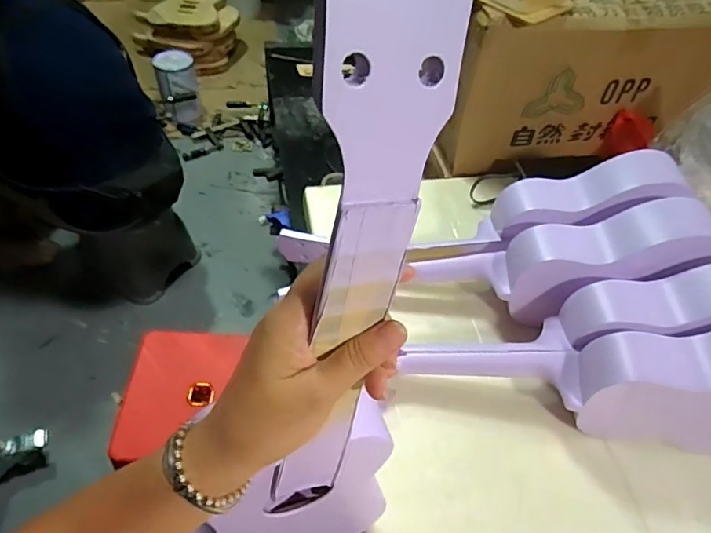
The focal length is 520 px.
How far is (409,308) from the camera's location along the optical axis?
2.498 feet

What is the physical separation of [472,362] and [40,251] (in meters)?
1.491

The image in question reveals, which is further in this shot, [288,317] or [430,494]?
[430,494]

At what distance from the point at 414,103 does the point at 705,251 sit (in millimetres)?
579

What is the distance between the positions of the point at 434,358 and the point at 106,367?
1.202 metres

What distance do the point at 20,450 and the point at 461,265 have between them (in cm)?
116.7

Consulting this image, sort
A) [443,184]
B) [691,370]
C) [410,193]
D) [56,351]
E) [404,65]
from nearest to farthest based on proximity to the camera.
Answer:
[404,65] < [410,193] < [691,370] < [443,184] < [56,351]

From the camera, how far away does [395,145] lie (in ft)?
0.656

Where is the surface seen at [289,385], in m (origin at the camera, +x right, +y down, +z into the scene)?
(-0.031, 0.056, 0.243)

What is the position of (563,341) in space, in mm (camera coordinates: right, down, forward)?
(261, 94, 642)

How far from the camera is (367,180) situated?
20.2 centimetres

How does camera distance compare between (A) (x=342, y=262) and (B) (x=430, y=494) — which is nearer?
(A) (x=342, y=262)

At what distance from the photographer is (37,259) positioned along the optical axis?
5.300ft

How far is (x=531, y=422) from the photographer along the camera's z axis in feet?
2.141

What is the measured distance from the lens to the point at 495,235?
758mm

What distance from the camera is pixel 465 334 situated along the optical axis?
754 millimetres

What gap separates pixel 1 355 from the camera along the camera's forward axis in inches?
60.19

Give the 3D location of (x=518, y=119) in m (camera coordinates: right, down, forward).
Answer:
(0.289, -0.258, 0.938)

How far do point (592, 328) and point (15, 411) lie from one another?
5.066 feet

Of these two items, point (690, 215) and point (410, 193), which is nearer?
point (410, 193)

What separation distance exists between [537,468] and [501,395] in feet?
0.345

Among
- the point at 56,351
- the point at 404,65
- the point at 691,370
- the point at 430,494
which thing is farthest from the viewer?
the point at 56,351

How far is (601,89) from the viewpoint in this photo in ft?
3.000
